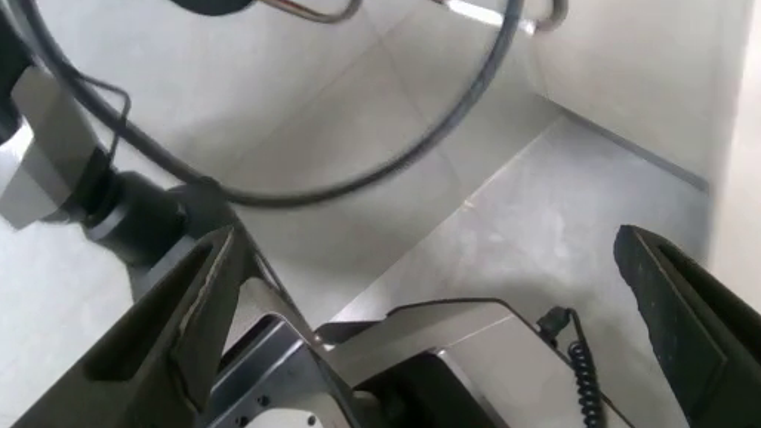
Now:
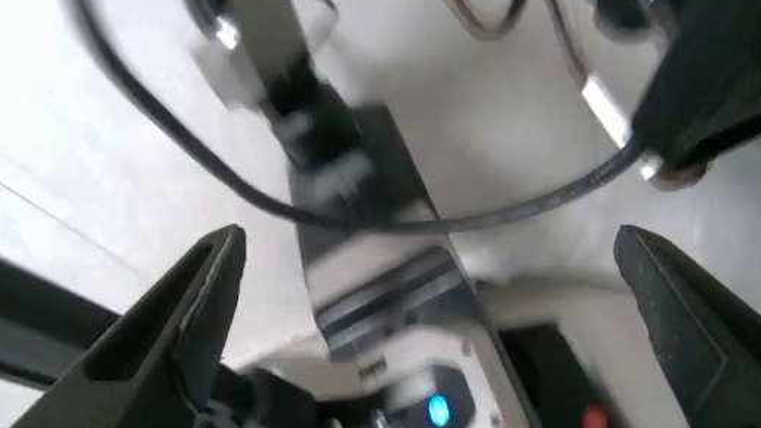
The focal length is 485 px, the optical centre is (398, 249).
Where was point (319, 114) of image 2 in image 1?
[129, 203]
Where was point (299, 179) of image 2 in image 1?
[135, 274]
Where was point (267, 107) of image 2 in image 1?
[74, 210]
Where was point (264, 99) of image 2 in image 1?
[69, 202]
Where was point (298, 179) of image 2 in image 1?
[134, 274]
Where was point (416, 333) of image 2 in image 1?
[264, 414]
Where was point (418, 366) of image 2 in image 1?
out of view
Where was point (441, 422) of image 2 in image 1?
out of view
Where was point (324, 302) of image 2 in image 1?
hidden
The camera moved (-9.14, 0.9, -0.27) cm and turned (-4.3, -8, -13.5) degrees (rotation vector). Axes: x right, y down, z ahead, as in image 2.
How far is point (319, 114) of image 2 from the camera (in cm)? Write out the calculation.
In image 1: (129, 203)
Lens distortion: small
Without the rotation = (129, 203) rotated by (4.3, 8, 13.5) degrees = (229, 119)
Parallax in x = 229 - 319 = -90 px
Pixels from centre = 229 - 398 = -169 px
Depth = (focal length * move right - pixels from centre * move ahead) / parallax = (485 * (-9.14) - (-169) * (-0.27)) / (-90) = (-4432.9 - 45.63) / (-90) = -4478.53 / (-90) = 49.8 cm
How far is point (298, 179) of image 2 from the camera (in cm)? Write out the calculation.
In image 1: (134, 274)
Lens distortion: small
Without the rotation = (134, 274) rotated by (4.3, 8, 13.5) degrees = (220, 186)
Parallax in x = 220 - 298 = -78 px
Pixels from centre = 220 - 398 = -178 px
Depth = (focal length * move right - pixels from centre * move ahead) / parallax = (485 * (-9.14) - (-178) * (-0.27)) / (-78) = (-4432.9 - 48.06) / (-78) = -4480.96 / (-78) = 57.4 cm
